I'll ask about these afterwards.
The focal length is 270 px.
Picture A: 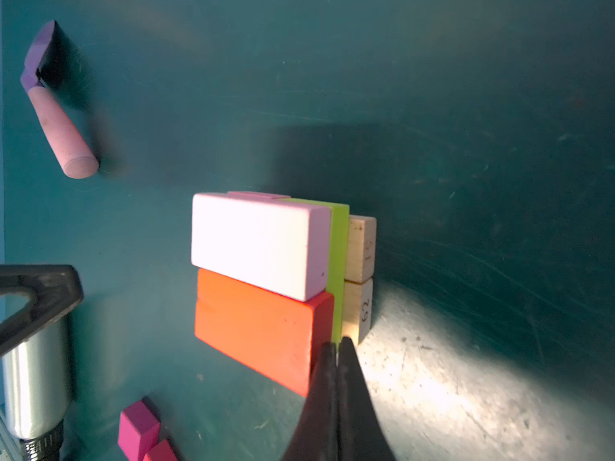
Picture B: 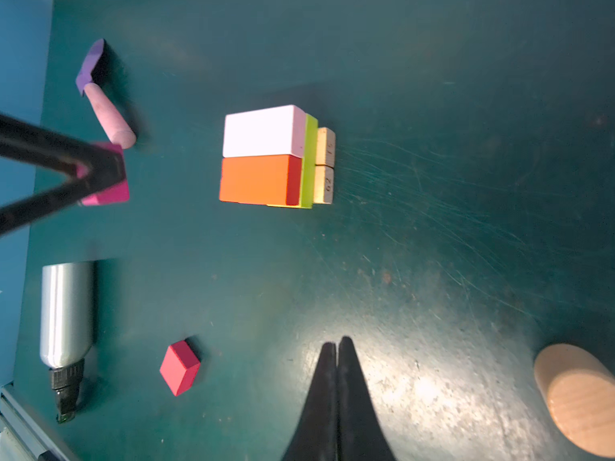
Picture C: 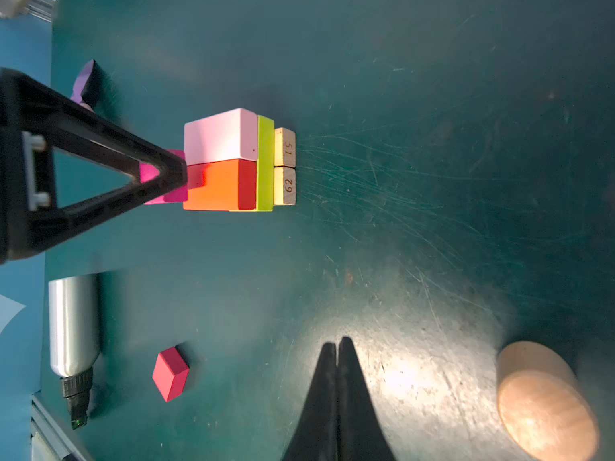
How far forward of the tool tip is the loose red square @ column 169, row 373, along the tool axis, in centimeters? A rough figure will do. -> About 10cm.
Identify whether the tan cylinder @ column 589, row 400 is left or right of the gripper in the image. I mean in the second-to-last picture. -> Right.
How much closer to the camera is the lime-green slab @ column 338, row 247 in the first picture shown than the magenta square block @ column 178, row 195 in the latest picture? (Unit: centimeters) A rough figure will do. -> 6cm.
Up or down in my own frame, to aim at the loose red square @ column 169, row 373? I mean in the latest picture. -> Down.
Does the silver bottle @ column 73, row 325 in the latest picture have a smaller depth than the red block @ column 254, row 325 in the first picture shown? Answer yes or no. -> No.
